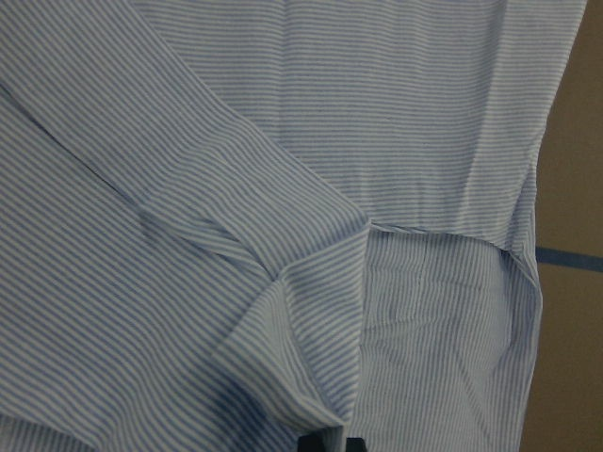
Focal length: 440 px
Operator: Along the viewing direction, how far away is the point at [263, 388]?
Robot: 15.8 cm
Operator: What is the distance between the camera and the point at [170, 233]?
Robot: 19.0 cm
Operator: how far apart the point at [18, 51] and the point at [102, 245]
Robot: 8.6 cm
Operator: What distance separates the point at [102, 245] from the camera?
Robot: 18.6 cm
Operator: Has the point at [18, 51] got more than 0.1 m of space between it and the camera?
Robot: yes
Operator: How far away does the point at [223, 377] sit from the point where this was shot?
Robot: 17.2 cm
